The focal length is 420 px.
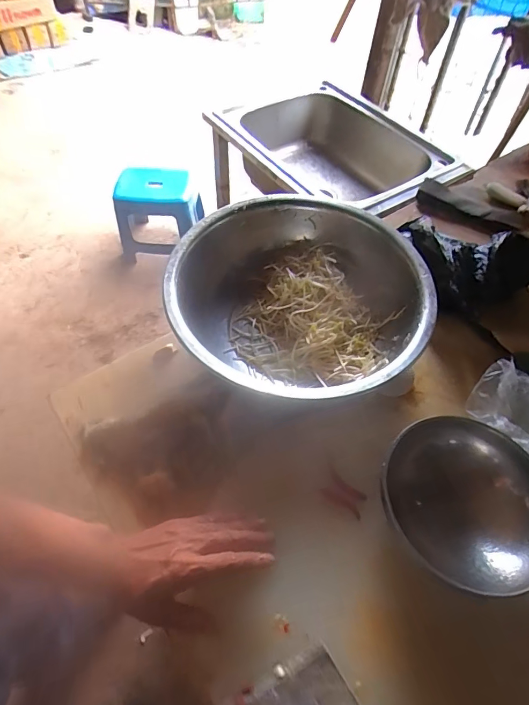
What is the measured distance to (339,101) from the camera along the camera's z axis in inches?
55.77

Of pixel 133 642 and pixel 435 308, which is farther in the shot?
pixel 133 642

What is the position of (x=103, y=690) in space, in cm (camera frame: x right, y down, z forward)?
(-39.0, 81.6, 100.8)

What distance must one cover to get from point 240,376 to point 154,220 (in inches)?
66.55

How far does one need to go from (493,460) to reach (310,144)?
1.370 metres

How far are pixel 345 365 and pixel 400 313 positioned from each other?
0.383 ft

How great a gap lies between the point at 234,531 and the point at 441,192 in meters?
0.757

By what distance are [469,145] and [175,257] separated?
1043mm

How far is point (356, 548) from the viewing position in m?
0.440

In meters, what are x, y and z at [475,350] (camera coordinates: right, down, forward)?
(0.329, -0.004, 0.652)

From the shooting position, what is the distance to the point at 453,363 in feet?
2.098

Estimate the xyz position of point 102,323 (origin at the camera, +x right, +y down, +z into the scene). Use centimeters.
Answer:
(-67.1, -11.9, 172.4)

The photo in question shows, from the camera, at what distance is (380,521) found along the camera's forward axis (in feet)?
1.485

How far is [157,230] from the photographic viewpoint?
2016 millimetres

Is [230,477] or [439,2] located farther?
[439,2]

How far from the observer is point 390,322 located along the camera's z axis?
62.7 cm

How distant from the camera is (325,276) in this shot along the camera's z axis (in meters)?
0.654

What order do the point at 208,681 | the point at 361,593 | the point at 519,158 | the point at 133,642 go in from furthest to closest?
the point at 133,642
the point at 519,158
the point at 361,593
the point at 208,681

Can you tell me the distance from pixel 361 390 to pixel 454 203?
1.818 feet

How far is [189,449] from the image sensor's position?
518mm

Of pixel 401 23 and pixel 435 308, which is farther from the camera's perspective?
pixel 401 23

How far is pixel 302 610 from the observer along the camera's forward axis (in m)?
0.410

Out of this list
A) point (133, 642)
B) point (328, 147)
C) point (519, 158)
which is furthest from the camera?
point (328, 147)
